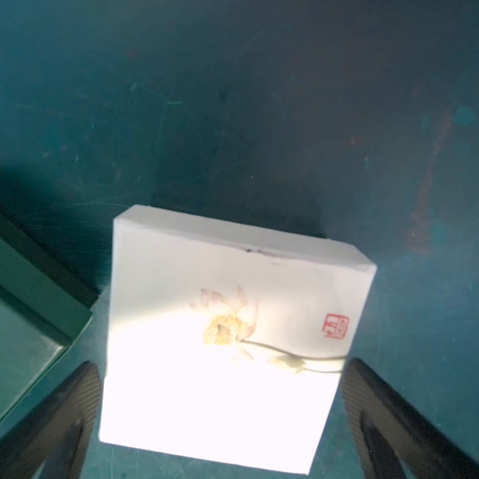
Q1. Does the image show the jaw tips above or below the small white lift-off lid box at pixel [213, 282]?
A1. Below

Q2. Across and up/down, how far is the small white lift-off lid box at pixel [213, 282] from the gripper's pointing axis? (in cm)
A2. Left 0.1 centimetres and up 3.3 centimetres

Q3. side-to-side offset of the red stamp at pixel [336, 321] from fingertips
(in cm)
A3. Right 4.1 centimetres

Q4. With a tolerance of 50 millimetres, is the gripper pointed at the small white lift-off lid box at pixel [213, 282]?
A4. Yes

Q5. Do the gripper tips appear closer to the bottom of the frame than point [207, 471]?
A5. No

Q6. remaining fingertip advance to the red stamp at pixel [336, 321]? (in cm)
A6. Roughly 0.7 centimetres

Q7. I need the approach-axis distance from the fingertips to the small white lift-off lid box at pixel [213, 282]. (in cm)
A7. Roughly 1.1 centimetres

